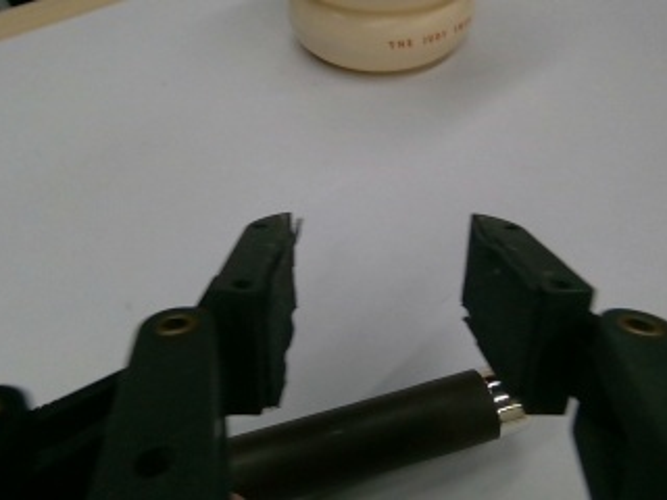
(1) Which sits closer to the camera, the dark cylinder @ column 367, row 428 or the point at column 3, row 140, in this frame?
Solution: dark cylinder @ column 367, row 428
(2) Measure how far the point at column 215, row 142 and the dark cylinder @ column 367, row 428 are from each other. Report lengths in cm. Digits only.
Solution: 15
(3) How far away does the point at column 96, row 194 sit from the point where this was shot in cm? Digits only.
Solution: 19
